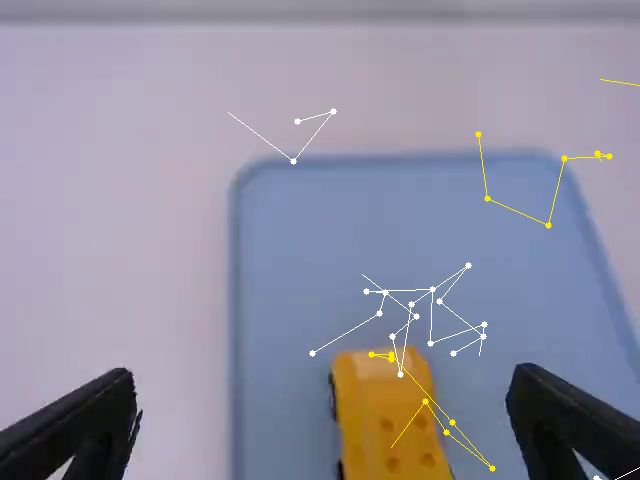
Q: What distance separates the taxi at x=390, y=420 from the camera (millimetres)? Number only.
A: 193
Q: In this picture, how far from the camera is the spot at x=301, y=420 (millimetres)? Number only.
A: 236
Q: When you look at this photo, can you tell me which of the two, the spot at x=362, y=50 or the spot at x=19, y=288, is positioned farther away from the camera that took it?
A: spot at x=362, y=50
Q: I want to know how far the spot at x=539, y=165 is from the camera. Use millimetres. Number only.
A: 313
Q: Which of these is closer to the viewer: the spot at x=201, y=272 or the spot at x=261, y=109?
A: spot at x=201, y=272
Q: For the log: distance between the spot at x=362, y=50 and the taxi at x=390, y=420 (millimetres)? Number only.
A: 305
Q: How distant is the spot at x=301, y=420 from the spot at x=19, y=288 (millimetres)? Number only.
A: 206
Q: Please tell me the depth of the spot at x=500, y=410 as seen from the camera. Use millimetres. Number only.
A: 238
